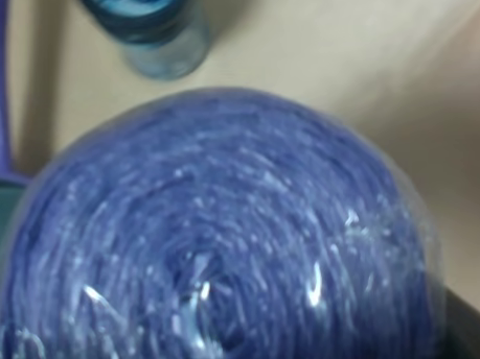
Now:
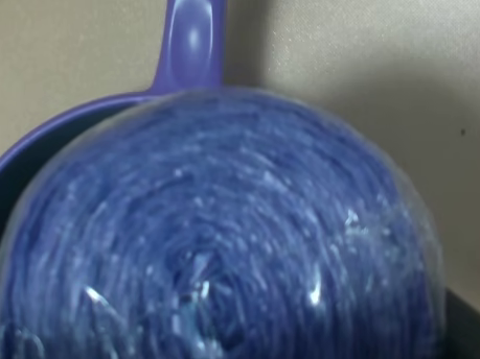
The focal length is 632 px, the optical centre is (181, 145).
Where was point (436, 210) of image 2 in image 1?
hidden
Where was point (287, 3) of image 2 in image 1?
[65, 104]
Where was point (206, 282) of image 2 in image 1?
moved
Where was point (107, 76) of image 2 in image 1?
out of view
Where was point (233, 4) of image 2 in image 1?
[31, 107]
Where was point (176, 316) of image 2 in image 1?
moved
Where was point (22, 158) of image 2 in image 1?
out of view
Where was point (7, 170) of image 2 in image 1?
out of view
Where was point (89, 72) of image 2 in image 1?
out of view
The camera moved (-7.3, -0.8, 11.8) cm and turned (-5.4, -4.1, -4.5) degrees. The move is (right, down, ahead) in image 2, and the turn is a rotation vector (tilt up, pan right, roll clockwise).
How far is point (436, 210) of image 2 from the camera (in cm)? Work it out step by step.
Match in image 1: hidden, so can't triangulate
Depth by eye ≈ 21.5 cm
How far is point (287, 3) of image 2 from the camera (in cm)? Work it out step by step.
Match in image 1: (65, 104)
Lens distortion: small
Corrected for the turn = (65, 104) rotated by (5.4, 4.1, 4.5) degrees = (116, 37)
Shift in x = 116 - 287 = -171 px
Pixels from centre = 116 - 181 = -65 px
Depth = (focal length · move right - pixels from centre · move ahead) / shift = (632 · (-7.3) - (-65) · 11.8) / (-171) = (-4613.6 - (-767)) / (-171) = -3846.6 / (-171) = 22.5 cm
